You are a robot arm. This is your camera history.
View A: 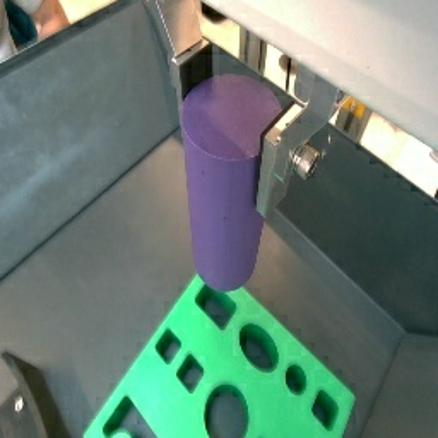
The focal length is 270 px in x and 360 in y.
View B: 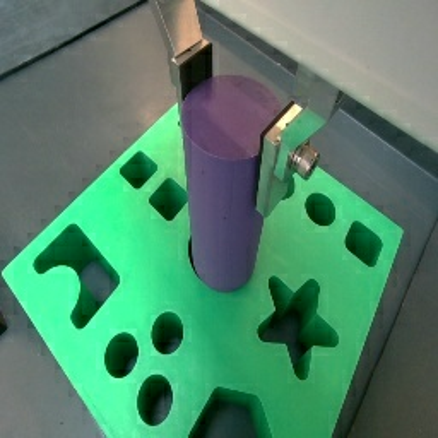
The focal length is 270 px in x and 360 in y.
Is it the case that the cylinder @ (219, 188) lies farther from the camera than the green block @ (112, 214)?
No.
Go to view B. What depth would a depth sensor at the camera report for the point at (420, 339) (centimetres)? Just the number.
22.6
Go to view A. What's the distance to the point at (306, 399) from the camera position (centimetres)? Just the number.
31.3
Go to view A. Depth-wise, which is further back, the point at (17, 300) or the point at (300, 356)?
point at (17, 300)
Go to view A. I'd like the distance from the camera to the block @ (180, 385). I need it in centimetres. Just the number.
32.0
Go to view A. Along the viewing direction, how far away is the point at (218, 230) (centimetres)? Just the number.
14.4
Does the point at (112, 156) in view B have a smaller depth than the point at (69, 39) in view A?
Yes.
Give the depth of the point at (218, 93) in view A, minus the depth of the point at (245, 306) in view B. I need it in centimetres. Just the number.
-5.4
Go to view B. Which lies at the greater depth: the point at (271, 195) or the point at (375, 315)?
point at (375, 315)
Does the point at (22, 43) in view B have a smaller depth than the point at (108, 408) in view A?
No.
